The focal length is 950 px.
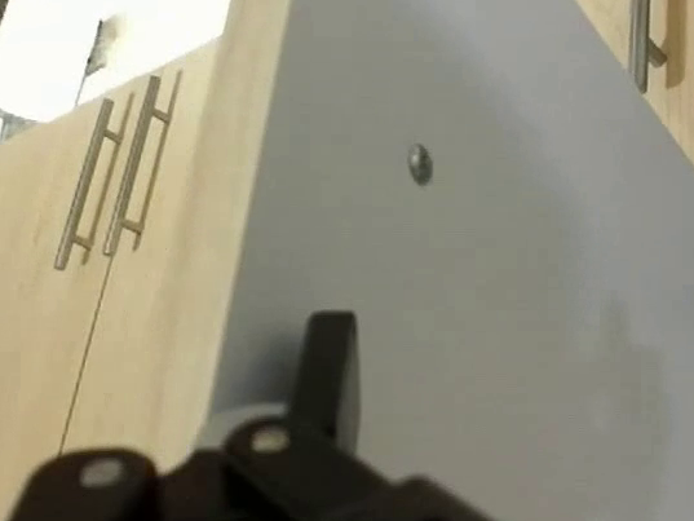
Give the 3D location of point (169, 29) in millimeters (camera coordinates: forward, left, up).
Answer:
(1983, 357, 473)

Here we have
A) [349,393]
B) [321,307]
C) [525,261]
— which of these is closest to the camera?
[349,393]

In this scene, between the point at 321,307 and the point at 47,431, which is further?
the point at 47,431

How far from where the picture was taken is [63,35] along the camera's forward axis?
2.143 metres

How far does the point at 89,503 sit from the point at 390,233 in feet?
0.292

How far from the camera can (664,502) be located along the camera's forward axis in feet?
0.880

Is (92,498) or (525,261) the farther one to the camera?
(525,261)

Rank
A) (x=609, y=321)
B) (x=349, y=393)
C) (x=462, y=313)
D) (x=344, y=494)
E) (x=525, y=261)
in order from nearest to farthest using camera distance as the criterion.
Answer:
(x=344, y=494), (x=349, y=393), (x=462, y=313), (x=525, y=261), (x=609, y=321)

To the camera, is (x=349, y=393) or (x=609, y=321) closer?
(x=349, y=393)

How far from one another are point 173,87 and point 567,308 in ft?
2.930

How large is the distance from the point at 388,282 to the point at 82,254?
93.0 cm

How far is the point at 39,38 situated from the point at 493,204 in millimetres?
2070

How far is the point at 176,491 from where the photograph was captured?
0.377 feet

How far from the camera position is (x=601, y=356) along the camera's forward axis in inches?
9.72

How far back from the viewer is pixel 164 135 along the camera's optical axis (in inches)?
40.80

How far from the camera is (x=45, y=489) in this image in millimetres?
107

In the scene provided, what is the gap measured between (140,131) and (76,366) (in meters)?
0.268

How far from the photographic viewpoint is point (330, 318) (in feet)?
0.493

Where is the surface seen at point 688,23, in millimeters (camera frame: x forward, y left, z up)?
(569, -211, 147)

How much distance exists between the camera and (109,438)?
2.864ft

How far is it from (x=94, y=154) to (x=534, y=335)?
963 mm

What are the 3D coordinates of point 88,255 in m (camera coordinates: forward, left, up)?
(1.047, 0.274, 0.006)

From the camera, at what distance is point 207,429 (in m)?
0.138
